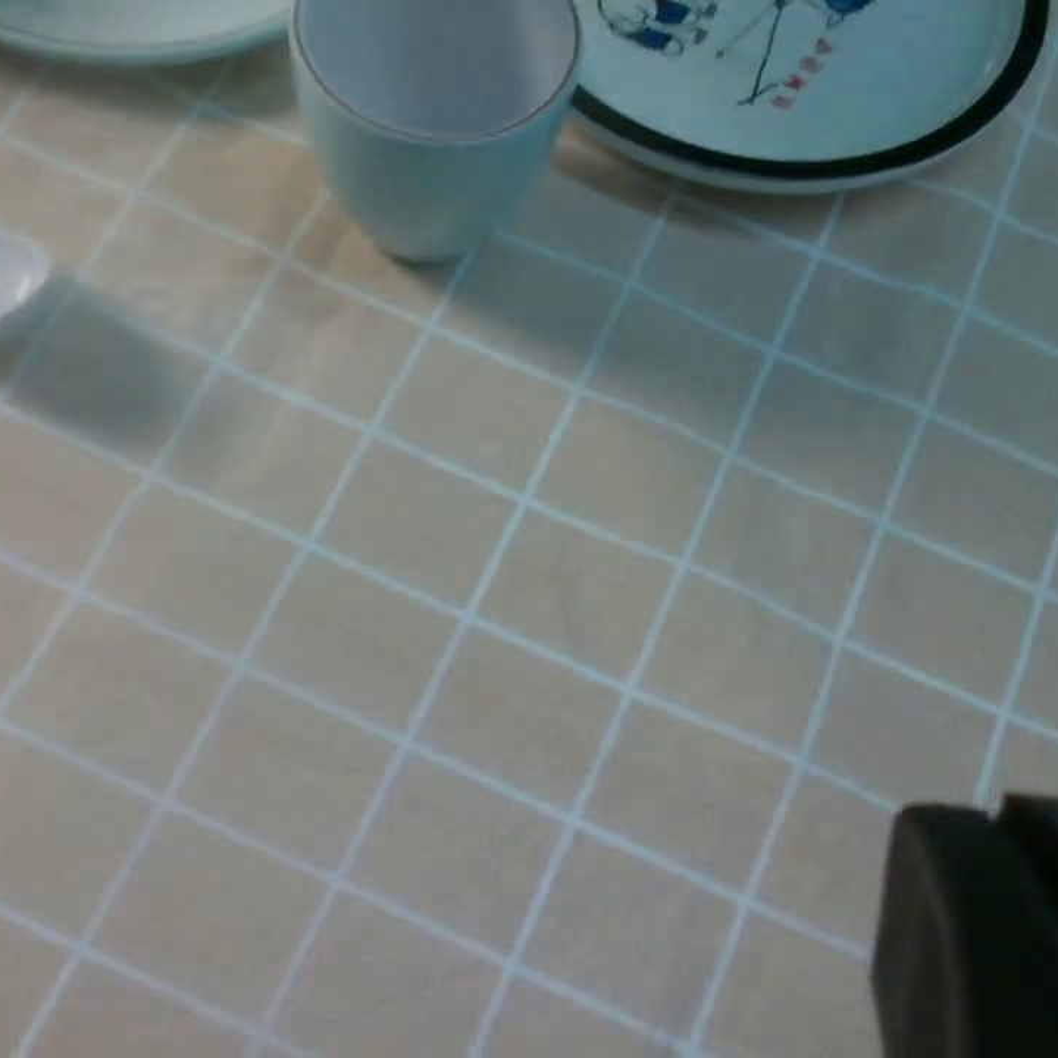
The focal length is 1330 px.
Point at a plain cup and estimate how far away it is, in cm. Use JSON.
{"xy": [437, 78], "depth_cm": 37.1}
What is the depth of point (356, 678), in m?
0.351
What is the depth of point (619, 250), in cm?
40.9
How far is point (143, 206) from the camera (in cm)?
39.7
